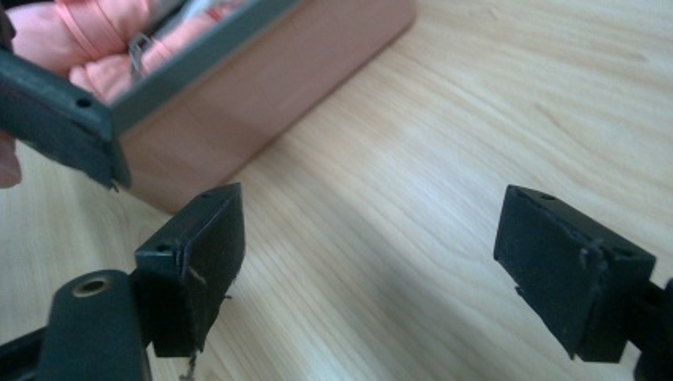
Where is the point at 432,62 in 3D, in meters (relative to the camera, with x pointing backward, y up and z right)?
(-0.238, 0.088, 0.067)

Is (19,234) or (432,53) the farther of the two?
(19,234)

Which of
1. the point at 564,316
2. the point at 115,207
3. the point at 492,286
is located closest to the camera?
the point at 564,316

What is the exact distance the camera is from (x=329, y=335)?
0.163 m

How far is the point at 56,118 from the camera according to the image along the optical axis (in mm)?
80

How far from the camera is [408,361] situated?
5.81 inches

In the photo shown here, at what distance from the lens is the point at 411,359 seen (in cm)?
14.8

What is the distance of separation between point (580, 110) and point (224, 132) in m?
0.202

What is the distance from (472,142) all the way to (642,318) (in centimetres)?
14.2

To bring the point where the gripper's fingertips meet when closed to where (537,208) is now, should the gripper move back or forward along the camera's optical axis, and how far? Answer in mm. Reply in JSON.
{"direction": "back", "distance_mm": 34}

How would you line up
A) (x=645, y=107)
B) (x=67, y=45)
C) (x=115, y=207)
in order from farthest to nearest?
(x=115, y=207)
(x=67, y=45)
(x=645, y=107)

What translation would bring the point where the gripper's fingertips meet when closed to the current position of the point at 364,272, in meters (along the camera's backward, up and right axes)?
(-0.062, -0.035, 0.005)

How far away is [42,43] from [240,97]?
0.416 ft

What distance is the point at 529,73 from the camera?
20.9cm

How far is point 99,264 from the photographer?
23.0cm

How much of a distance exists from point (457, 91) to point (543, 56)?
0.056 m

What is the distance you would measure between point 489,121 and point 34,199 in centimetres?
35.9

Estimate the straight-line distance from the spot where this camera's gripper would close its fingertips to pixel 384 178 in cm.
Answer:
9.1

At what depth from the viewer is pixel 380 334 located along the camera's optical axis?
0.157 metres

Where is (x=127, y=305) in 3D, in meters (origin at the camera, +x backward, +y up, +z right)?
(-0.056, -0.019, -0.034)

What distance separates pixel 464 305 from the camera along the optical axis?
0.153m

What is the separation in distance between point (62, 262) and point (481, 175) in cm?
28.2

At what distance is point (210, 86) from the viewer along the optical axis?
18.3 cm

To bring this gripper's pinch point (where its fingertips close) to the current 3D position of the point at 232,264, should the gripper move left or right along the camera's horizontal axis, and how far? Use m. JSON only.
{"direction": "left", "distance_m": 0.035}

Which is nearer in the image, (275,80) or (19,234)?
(275,80)

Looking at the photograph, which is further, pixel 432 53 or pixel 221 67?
pixel 432 53

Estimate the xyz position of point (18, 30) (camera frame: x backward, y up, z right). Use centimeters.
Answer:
(-20.5, 9.5, -18.9)
